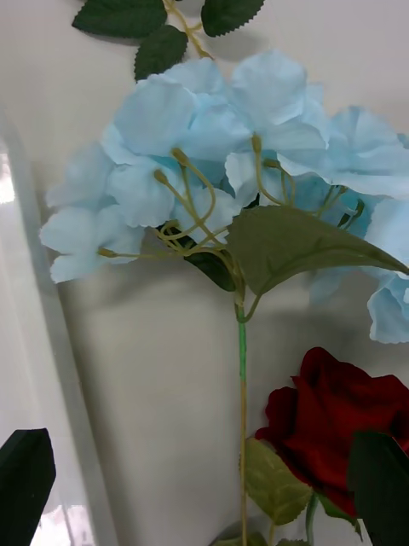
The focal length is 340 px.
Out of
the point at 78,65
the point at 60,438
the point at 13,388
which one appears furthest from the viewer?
the point at 78,65

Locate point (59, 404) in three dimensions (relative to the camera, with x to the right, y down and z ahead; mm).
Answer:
(-71, 65, 164)

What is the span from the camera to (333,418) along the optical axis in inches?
7.15

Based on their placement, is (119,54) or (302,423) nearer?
(302,423)

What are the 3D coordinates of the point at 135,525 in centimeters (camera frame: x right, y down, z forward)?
(-4.2, 15.9, 20.7)

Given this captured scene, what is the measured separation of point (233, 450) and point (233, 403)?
0.032 meters

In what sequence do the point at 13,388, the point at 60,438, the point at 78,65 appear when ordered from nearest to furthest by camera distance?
the point at 60,438 < the point at 13,388 < the point at 78,65

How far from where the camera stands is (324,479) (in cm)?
17.7

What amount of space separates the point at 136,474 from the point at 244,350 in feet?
0.341

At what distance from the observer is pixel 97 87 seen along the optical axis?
21.5 cm

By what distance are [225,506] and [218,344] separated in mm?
107

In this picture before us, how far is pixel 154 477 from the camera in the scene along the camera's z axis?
211mm

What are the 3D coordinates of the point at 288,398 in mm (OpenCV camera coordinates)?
(53, 77, 205)

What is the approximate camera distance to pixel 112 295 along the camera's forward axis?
0.693 ft

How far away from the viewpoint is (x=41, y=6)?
0.210 meters

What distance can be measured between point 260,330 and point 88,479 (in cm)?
13.2

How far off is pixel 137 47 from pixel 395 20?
205 millimetres

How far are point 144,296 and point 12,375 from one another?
8.8 cm

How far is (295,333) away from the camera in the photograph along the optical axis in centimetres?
23.3

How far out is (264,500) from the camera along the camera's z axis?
202mm

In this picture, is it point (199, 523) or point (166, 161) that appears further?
point (199, 523)

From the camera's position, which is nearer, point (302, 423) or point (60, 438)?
point (60, 438)

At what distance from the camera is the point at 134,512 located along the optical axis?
20.8 centimetres
